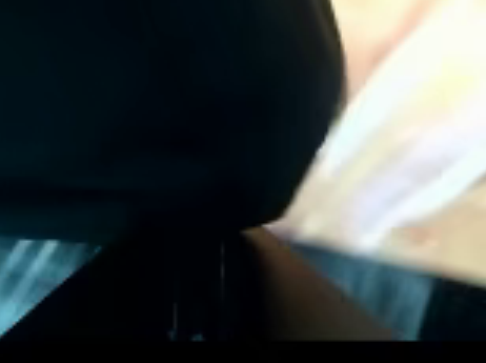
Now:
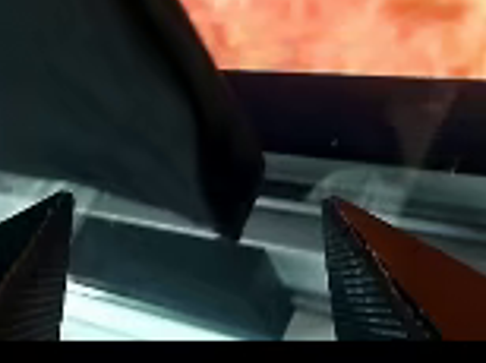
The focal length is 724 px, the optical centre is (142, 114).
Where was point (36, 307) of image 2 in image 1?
moved
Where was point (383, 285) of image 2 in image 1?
on the gripper
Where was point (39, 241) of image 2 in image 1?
on the gripper
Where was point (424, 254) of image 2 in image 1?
on the gripper
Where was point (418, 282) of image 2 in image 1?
on the gripper
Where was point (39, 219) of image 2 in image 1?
on the gripper
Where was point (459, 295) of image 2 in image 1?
on the gripper
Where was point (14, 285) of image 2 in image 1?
on the gripper
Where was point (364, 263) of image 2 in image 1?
on the gripper
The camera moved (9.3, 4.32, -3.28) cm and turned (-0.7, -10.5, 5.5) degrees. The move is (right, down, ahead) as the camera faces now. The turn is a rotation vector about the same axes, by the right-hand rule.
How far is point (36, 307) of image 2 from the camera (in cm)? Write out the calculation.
In image 1: it moved, so can't triangulate
Depth ≈ 14.5 cm
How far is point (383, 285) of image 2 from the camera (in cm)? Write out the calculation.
In image 1: it moves with the camera, so can't triangulate
Depth ≈ 13.8 cm
